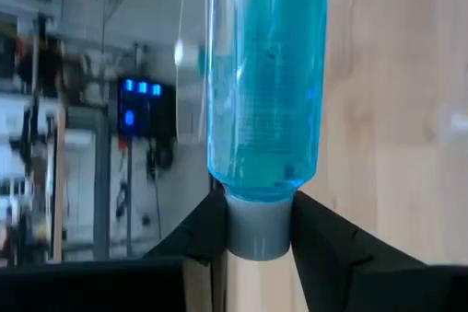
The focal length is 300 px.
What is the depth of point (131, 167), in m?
2.732
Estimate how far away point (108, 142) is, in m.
2.415
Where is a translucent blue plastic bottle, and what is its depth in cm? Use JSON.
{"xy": [268, 13], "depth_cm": 8.0}
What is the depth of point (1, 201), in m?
2.526
